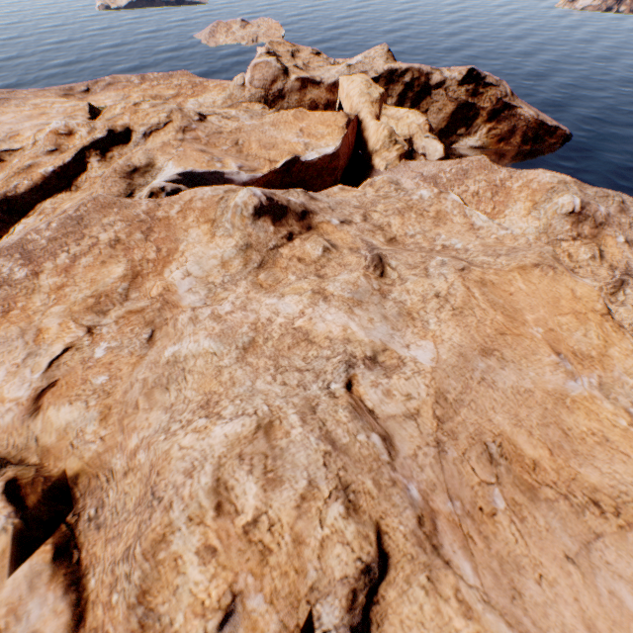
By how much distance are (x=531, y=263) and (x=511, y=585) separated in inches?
573

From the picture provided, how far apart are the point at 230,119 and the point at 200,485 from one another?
42.2 meters

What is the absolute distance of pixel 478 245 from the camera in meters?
19.7

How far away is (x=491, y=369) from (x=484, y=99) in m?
53.8

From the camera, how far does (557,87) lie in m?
70.5

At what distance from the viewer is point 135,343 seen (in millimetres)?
16234

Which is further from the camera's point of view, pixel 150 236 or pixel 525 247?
pixel 150 236

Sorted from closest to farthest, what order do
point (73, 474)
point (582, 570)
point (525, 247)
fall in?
point (582, 570)
point (73, 474)
point (525, 247)

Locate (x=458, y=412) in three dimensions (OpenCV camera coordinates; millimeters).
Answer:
(5861, 3982, 13070)

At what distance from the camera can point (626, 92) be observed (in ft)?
224

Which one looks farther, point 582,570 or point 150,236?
point 150,236

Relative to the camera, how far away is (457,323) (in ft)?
50.2

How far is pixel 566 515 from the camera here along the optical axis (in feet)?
36.4

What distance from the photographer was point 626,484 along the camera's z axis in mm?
11258

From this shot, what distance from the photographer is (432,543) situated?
9.59m

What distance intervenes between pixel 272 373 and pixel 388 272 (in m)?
9.61

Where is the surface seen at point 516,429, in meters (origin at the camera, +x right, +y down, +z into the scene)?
(8.06, 4.56, 12.73)

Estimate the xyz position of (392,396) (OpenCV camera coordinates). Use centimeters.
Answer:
(314, 330, 1313)

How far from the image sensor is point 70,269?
18.4m

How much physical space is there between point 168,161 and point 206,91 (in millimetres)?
36058

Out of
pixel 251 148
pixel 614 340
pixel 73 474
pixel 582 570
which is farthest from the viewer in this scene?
pixel 251 148

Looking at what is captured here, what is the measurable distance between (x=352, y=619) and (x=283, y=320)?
37.3 feet

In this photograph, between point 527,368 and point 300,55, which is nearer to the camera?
point 527,368
